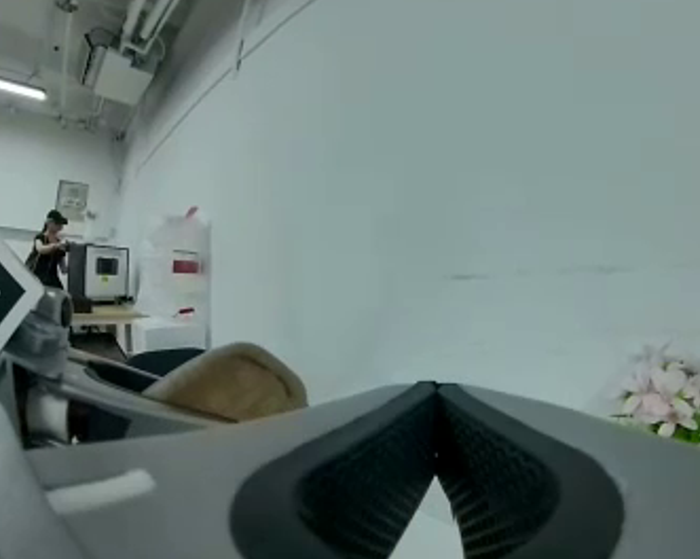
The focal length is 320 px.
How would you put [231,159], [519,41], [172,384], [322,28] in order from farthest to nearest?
1. [231,159]
2. [322,28]
3. [519,41]
4. [172,384]

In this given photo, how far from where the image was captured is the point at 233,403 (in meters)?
0.186

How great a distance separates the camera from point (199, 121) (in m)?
1.643

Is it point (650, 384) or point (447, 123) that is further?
point (447, 123)

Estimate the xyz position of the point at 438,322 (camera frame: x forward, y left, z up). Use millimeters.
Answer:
(614, -170, -88)

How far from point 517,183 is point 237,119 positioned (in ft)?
3.997

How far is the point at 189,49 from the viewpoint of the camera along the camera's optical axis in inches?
80.33

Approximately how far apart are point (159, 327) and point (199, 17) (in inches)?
90.10

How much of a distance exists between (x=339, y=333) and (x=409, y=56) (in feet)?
2.310

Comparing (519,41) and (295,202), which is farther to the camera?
(295,202)

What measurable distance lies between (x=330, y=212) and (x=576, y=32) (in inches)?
27.23

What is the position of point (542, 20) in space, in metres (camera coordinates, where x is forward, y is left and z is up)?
(0.417, -0.343, 0.500)

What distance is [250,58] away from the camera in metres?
1.267

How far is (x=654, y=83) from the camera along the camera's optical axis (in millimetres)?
295

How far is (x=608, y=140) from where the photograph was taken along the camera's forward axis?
366 millimetres

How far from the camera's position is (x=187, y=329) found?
4.404ft

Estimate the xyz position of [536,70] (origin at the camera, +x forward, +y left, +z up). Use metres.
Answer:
(0.441, -0.324, 0.383)

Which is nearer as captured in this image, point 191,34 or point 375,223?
point 375,223

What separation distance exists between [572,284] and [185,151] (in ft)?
6.678

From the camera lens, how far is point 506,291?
511 millimetres

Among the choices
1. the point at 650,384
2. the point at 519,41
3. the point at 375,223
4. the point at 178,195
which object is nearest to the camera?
the point at 650,384

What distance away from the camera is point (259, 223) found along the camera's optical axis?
109.8cm

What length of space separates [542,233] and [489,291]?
0.459ft
